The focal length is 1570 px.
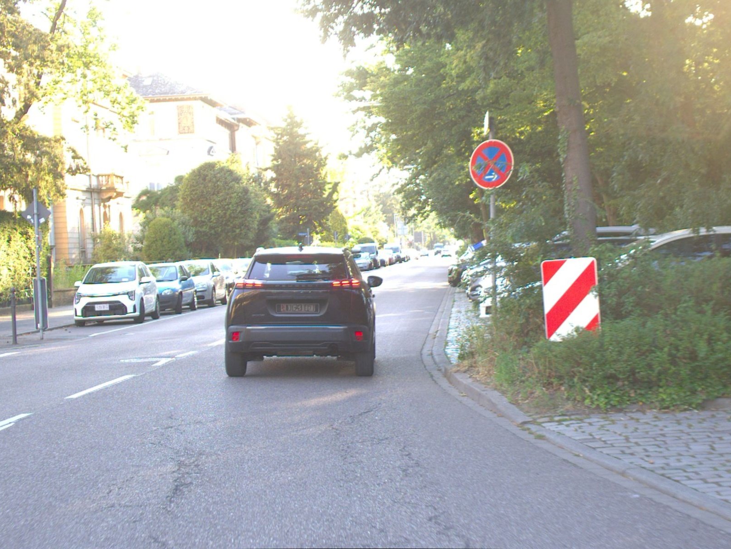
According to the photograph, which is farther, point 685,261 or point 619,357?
point 685,261

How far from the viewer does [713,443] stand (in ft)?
39.2

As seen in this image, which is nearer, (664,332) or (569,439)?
(569,439)

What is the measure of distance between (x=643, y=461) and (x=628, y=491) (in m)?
1.22

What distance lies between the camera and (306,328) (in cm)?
1759

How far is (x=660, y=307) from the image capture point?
1493 cm

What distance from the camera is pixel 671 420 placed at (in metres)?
13.7

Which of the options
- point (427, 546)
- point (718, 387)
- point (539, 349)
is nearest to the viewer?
point (427, 546)

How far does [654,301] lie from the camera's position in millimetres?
15001

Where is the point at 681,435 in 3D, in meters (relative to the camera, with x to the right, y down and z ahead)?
(2.52, 1.28, 12.52)

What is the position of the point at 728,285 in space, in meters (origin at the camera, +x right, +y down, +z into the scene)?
(3.40, 0.11, 14.66)

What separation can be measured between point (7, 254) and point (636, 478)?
1466 inches

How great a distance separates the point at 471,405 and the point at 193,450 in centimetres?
391

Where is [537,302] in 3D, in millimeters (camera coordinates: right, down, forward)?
(1832, 296, 16635)

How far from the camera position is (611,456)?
38.7 ft

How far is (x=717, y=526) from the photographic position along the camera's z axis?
8.87m

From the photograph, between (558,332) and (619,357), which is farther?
(558,332)

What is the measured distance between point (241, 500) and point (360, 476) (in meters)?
1.32

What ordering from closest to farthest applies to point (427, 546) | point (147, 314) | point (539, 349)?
point (427, 546)
point (539, 349)
point (147, 314)

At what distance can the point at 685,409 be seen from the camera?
44.6 feet

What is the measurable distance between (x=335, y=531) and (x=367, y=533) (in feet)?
0.59

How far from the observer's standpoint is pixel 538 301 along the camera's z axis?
54.5 ft

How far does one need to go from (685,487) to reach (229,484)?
9.73 feet
